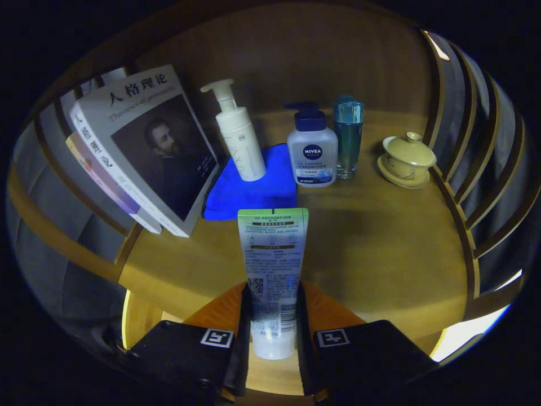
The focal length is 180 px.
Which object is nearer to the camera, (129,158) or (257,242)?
(257,242)

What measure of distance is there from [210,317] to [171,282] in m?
0.164

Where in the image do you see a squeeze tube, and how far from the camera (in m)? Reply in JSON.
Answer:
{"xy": [273, 265], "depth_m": 0.117}

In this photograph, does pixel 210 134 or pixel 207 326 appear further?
pixel 210 134

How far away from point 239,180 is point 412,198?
26.3cm

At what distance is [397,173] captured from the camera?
21.3 centimetres

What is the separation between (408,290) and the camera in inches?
5.26

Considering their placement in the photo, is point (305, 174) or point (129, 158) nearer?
point (129, 158)

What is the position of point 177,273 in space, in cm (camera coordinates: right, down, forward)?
(-12.7, 10.8, 21.1)

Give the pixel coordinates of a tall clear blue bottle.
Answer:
[348, 138]

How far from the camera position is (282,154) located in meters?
0.307

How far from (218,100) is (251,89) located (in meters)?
0.096

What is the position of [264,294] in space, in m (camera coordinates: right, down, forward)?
(-0.005, 0.075, 0.117)

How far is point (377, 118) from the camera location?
9.34 inches

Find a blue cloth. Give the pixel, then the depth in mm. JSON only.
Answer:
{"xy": [253, 189], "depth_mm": 255}

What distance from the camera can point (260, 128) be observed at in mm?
309

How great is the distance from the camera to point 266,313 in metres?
0.114

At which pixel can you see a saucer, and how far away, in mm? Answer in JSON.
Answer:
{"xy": [404, 181], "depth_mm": 211}

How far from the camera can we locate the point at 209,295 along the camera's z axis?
184 millimetres

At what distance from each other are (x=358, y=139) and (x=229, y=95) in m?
0.170

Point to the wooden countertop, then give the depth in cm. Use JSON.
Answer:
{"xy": [379, 254], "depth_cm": 17.4}

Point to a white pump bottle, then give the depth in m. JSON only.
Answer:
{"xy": [239, 135], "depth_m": 0.219}

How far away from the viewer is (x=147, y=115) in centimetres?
15.6
